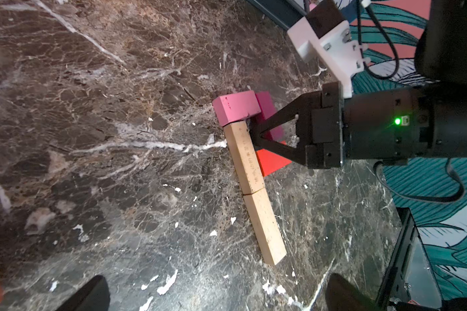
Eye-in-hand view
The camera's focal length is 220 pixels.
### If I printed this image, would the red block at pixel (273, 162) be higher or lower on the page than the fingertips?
Higher

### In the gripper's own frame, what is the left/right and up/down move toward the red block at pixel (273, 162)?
Right 71 mm and down 37 mm

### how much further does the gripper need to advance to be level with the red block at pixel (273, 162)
178 mm

